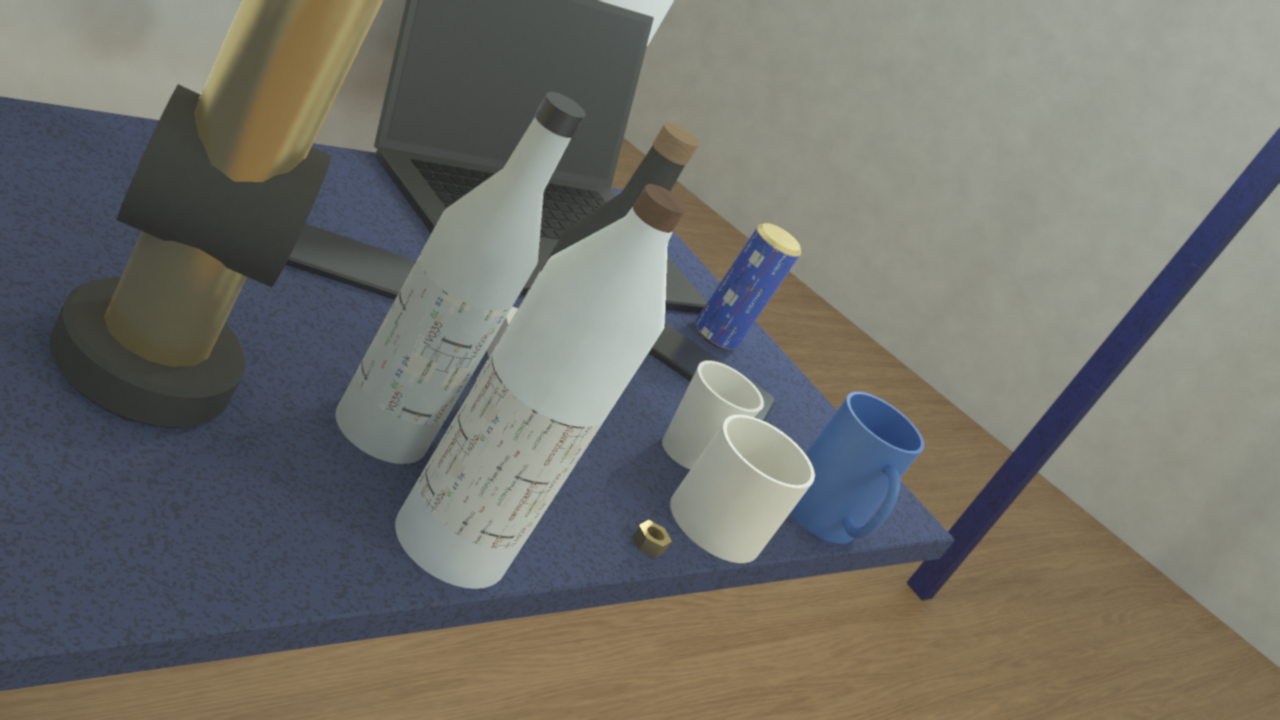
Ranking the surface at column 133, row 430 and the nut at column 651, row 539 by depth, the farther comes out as the nut at column 651, row 539.
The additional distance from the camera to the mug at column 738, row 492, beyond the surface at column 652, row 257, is 0.3 m.
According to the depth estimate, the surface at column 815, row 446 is 1.4 m from the camera.
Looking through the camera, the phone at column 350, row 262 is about 1.3 m away.
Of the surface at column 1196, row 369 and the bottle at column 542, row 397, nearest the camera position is the bottle at column 542, row 397.
